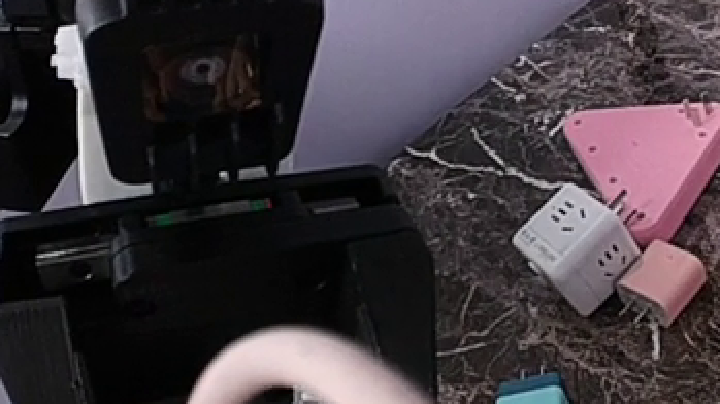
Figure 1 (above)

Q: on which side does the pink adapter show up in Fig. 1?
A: right
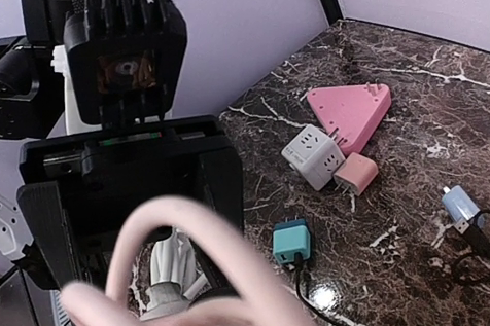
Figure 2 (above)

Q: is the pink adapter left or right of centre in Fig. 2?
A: right
